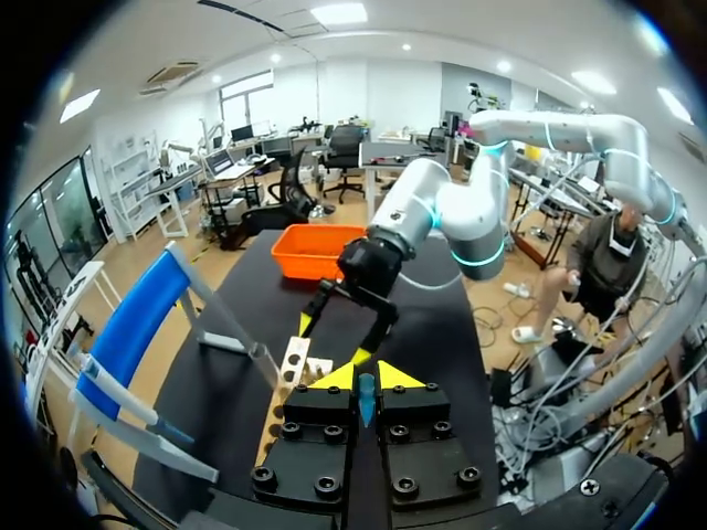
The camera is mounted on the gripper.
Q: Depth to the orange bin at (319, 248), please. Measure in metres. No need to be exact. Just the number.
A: 0.70
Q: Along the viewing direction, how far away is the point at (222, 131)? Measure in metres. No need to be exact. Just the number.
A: 2.34
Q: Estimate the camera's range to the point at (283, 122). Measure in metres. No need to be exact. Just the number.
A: 4.28
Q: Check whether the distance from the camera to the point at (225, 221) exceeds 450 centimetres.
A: No
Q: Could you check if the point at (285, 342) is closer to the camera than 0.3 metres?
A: No
